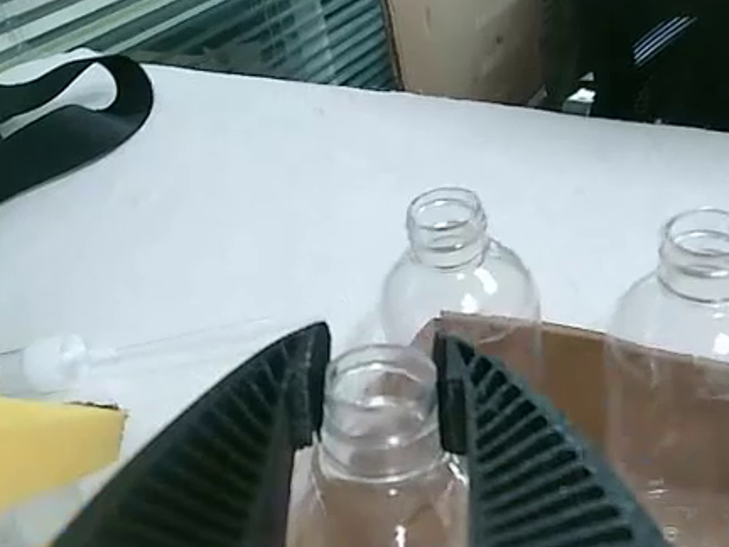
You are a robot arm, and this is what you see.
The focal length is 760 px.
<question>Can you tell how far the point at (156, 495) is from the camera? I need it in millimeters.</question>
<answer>96 millimeters</answer>
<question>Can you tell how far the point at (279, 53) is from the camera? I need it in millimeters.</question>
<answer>1095 millimeters</answer>
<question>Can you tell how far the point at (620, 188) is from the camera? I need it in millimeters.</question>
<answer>397 millimeters</answer>
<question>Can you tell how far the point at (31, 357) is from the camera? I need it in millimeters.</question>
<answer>351 millimeters</answer>
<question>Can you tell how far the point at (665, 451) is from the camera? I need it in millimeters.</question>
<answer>196 millimeters</answer>
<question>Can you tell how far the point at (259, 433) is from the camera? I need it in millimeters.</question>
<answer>109 millimeters</answer>
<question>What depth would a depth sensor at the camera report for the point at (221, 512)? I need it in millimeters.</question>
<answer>94 millimeters</answer>
